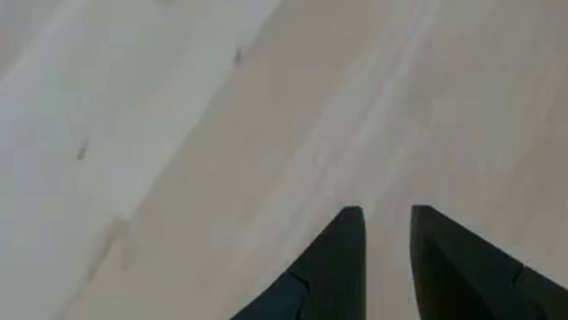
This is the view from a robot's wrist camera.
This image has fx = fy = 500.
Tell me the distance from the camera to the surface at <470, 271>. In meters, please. 0.072 m
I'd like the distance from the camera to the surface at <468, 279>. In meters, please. 0.070 m
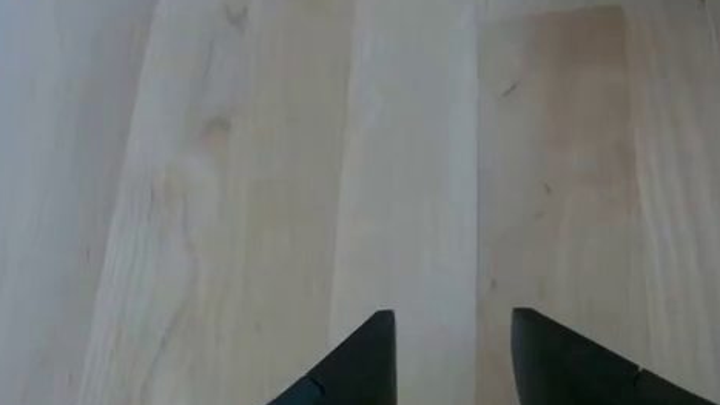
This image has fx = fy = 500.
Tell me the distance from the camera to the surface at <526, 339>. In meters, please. 0.090 m
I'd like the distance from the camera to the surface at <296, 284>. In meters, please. 0.172 m
